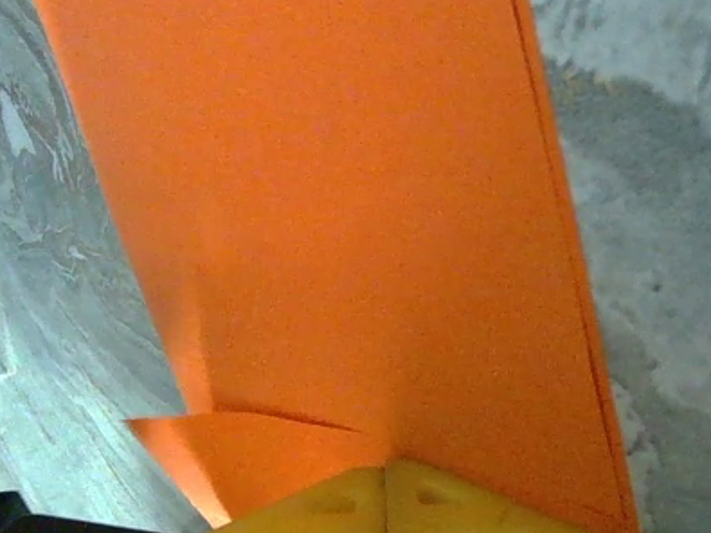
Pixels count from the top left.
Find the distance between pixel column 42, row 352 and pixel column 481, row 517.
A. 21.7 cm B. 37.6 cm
A.
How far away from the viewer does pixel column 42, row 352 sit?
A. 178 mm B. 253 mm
B.
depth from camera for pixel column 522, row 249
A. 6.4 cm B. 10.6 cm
A.
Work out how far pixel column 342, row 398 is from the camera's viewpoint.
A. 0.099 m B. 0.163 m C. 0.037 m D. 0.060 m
A.
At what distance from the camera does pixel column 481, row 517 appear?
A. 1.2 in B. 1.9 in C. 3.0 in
C.
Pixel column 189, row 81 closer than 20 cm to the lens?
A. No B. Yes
B.
